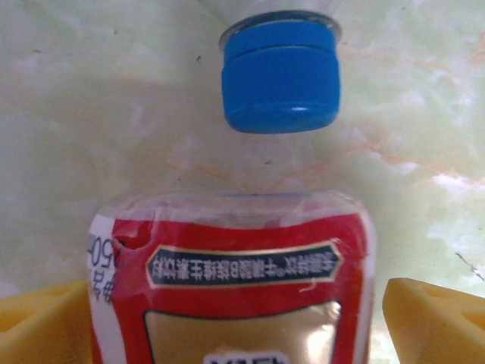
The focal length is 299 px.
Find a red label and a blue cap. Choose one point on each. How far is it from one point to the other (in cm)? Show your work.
Red label: at (235, 288), depth: about 5.3 cm
Blue cap: at (279, 76), depth: about 6.6 cm
Gap across the image: about 4.3 cm
Depth gap = 6.6 - 5.3 = 1.3 cm
Total distance = sqrt(gap across the image^2 + depth gap^2) = sqrt(4.3^2 + 1.3^2) = 4.5 cm
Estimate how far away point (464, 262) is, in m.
0.122
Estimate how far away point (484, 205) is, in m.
0.123
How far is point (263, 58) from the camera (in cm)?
6.7
